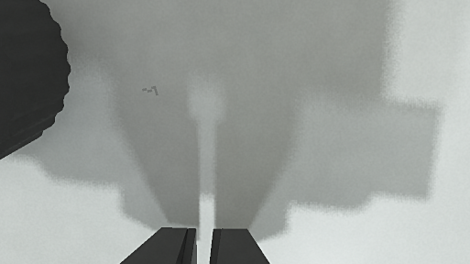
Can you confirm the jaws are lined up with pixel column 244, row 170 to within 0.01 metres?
nope
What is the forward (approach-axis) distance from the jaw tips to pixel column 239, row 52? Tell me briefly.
0.019 metres or so.
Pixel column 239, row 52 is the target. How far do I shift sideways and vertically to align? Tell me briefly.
Needs 0.010 metres right and 0.052 metres up to point at pixel column 239, row 52.
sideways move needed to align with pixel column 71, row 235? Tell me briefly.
It's 0.043 metres left.
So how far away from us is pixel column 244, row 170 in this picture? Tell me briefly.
Estimated at 0.147 metres.
